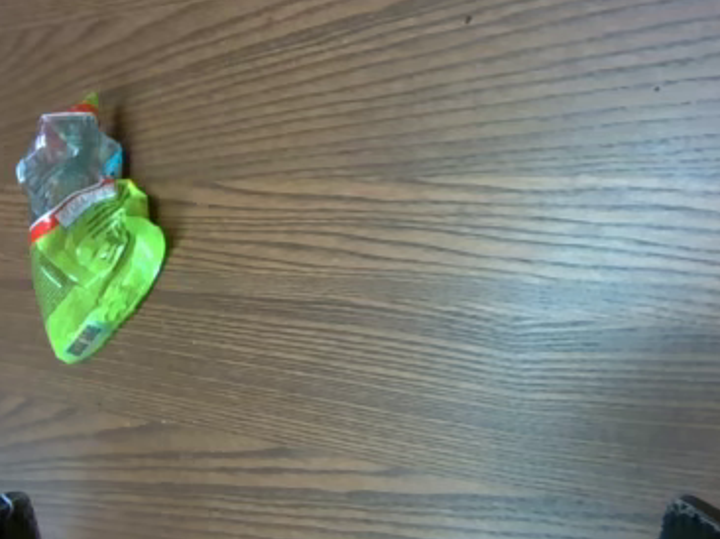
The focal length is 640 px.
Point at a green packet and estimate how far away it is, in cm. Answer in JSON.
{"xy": [99, 244], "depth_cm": 40.3}
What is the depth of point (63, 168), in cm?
41.9
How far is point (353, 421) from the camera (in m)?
0.375
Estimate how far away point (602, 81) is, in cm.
31.8
